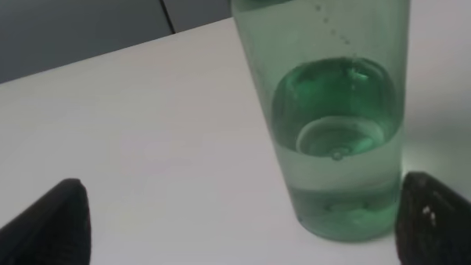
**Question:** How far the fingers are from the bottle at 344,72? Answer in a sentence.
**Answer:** Distance from the claw tips to the bottle at 344,72 is estimated at 67 millimetres.

